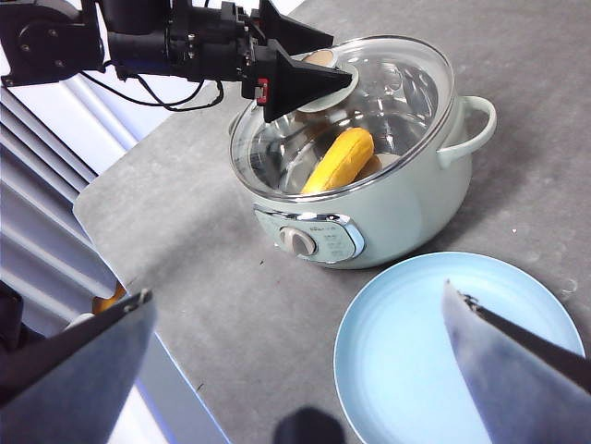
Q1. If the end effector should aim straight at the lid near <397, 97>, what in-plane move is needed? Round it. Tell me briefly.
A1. Roughly 0.11 m to the right and 0.03 m up.

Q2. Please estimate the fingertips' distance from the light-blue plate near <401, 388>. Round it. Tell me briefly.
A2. Around 0.28 m, I'd say.

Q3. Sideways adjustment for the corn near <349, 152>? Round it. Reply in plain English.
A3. 0.05 m to the right to line up with the corn near <349, 152>.

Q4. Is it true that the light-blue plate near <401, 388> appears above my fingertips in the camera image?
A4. No.

